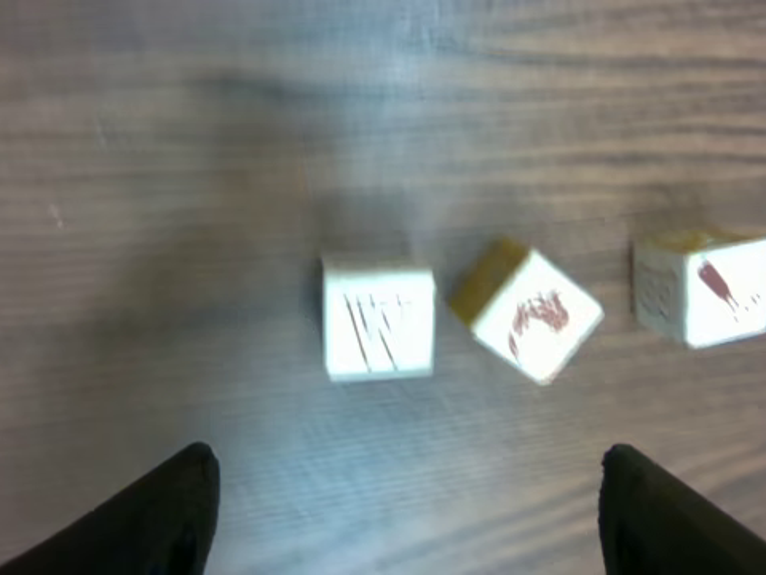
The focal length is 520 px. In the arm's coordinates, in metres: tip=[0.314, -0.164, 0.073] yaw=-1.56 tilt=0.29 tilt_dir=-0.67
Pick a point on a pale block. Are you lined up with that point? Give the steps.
Pale block: pixel (377, 294)
Where the gripper would land: (364, 366)
Offset right in the picture ≈ 0.003 m
Offset up in the picture ≈ 0.021 m
Picture right, in the arm's axes = (cos(yaw), sin(yaw)) = (cos(-1.56), sin(-1.56)) = (0.011, -1.000)
Picture up, in the arm's axes = (-sin(yaw), cos(yaw)) = (1.000, 0.011)
Move = offset right × picture right + offset up × picture up = 0.003 × (0.011, -1.000) + 0.021 × (1.000, 0.011) = (0.021, -0.003) m
New position = tip + move = (0.314, -0.164) + (0.021, -0.003) = (0.335, -0.167) m
Length of the move = √(0.021² + (-0.003)²) = 0.021 m
Lined up (within 0.02 m)? 0.021 ≥ 0.02, so no
